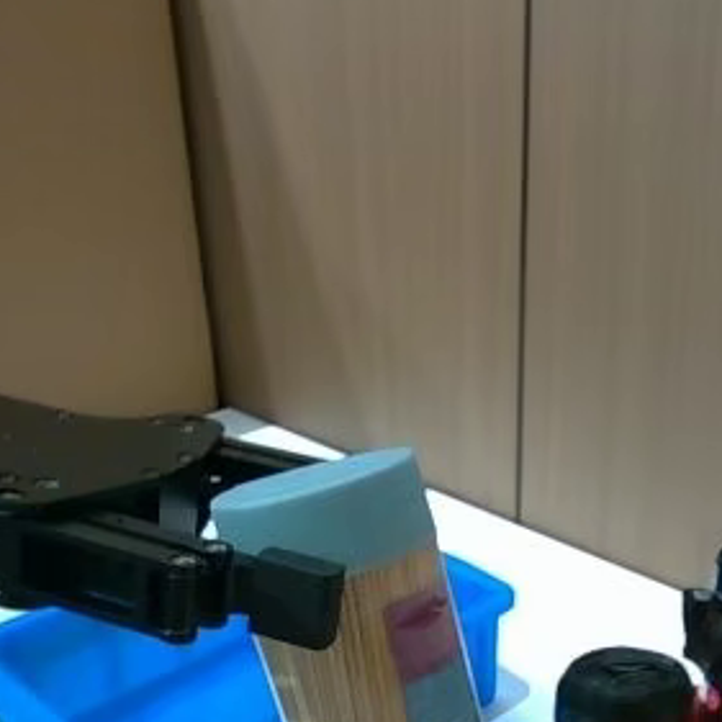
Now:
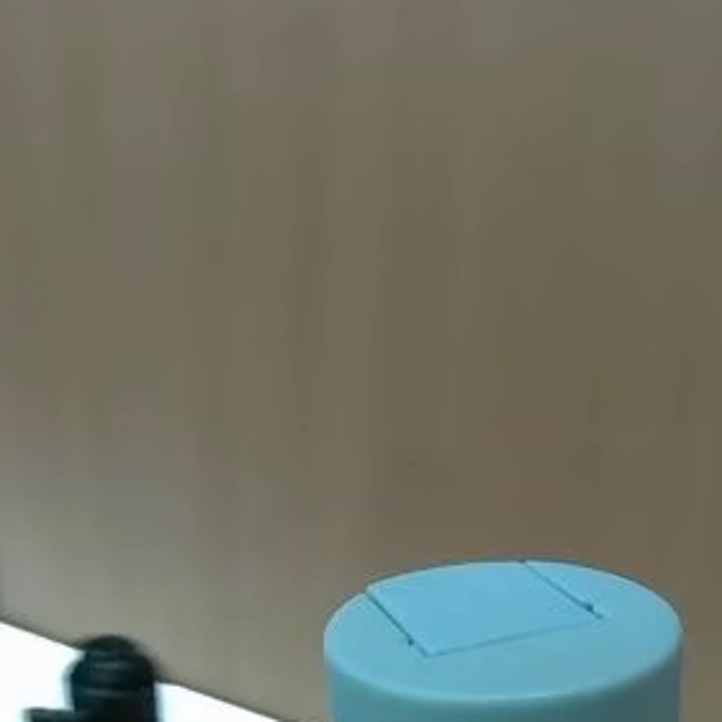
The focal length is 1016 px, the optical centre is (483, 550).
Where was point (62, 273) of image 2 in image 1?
[640, 194]
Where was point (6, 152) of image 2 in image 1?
[598, 80]
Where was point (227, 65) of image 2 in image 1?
out of view
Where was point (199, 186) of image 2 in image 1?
out of view
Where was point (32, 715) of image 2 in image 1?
[684, 595]
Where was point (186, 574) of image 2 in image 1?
out of view
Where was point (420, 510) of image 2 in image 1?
out of view
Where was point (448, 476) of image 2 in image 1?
out of view
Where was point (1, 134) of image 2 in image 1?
[596, 63]
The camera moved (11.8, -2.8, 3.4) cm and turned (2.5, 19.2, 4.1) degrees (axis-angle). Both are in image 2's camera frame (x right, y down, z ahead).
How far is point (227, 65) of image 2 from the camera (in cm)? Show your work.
Match in image 1: out of view, so can't triangulate
Depth by eye ≈ 50.2 cm
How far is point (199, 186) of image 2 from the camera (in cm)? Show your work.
Match in image 1: out of view, so can't triangulate
Depth by eye ≈ 53.3 cm
